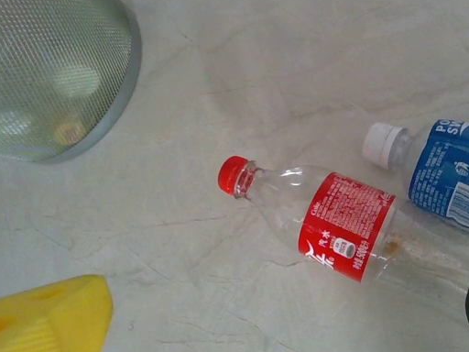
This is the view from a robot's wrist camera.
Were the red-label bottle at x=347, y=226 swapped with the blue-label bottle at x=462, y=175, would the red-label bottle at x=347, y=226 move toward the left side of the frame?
no
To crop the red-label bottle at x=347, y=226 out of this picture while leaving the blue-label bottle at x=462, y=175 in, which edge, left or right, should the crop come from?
left
